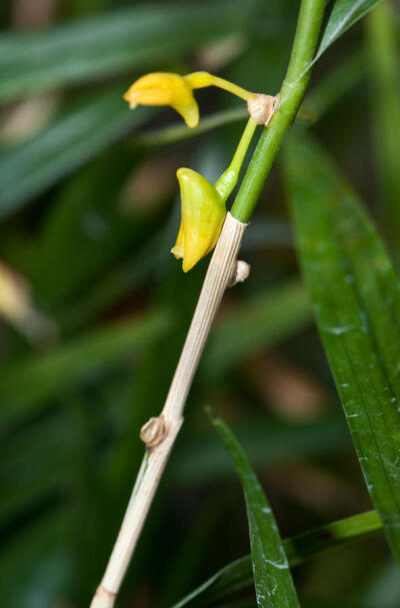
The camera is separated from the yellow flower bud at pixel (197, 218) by 0.14 m.
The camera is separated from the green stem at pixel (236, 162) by 0.14 m.
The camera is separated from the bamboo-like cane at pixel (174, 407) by 0.15 m.
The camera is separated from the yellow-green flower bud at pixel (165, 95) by 0.15 m.
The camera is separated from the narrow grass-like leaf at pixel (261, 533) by 0.16 m.
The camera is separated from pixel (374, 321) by 0.19 m.
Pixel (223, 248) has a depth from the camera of 0.14 m.
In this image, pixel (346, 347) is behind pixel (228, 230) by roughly 0.03 m.
